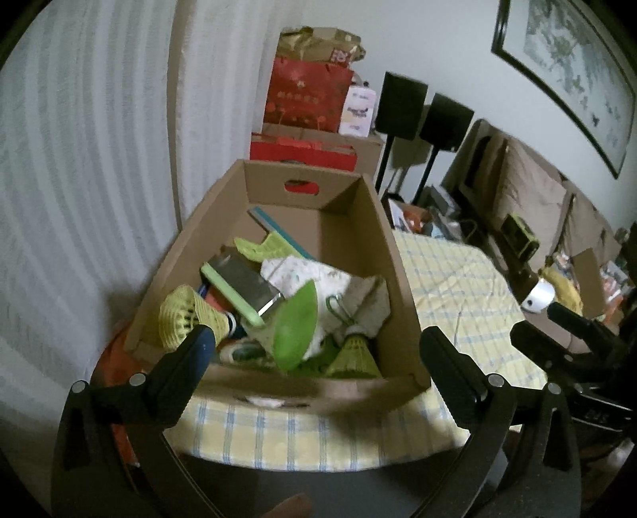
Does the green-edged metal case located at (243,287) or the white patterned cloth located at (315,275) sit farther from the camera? white patterned cloth
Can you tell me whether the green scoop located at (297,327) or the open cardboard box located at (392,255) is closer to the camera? green scoop
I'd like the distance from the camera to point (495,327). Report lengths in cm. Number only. 32.4
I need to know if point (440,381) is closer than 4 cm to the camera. nope
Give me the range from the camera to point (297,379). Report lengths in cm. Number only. 14.7
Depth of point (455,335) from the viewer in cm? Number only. 30.2
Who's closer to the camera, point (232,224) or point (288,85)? point (232,224)
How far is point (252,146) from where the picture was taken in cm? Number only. 57.3
